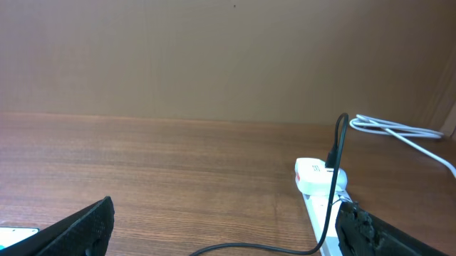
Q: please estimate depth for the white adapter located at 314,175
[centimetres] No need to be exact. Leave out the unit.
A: 34
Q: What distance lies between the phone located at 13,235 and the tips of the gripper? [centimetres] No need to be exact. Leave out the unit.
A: 35
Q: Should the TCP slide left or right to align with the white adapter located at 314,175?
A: right
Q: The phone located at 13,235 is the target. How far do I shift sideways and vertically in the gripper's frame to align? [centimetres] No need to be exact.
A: 27 left, 18 down
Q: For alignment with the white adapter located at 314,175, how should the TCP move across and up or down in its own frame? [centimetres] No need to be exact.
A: 13 right, 13 down
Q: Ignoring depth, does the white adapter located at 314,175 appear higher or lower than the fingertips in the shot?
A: higher
